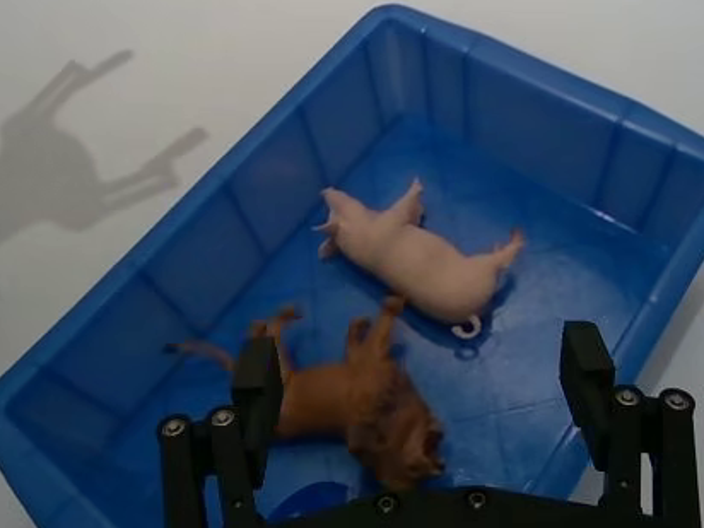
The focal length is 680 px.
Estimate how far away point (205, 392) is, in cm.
29.4
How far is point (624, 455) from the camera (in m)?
0.138
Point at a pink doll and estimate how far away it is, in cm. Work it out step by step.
Location: (416, 258)
Edge pixels: (326, 201), (499, 286)
Size in the image = sqrt((499 - 326)^2 + (286 - 201)^2) = 193 px
Actual size: about 9.3 cm
Depth = focal length * actual size / size in the image = 680 * 9.3 / 193 = 32.8 cm
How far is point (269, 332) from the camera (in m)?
0.305
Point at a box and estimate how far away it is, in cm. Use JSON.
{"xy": [132, 419], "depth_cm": 28.9}
